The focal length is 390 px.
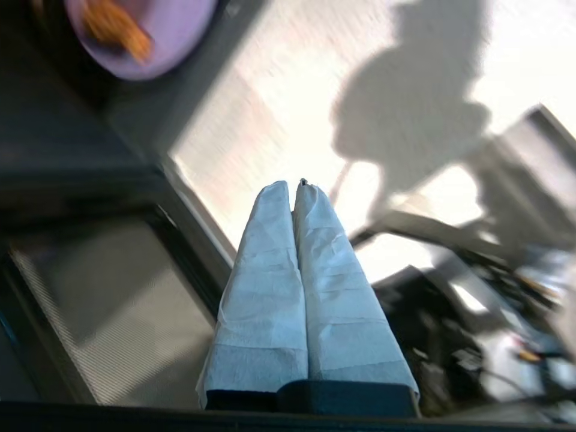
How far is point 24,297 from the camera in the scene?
27.4 cm

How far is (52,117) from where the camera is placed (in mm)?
395

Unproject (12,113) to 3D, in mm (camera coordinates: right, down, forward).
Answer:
(-278, -104, 362)

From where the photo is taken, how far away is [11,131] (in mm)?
347

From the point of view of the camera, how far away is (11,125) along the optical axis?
352 mm

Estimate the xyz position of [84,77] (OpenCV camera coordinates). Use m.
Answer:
(-0.239, -0.163, 0.432)

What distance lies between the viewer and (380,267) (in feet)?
3.060

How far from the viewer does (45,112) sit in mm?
394

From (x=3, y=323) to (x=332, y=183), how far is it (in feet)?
0.982

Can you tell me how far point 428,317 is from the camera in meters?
0.904

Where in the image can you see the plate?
(155,36)

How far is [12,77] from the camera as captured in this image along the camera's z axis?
0.392 meters
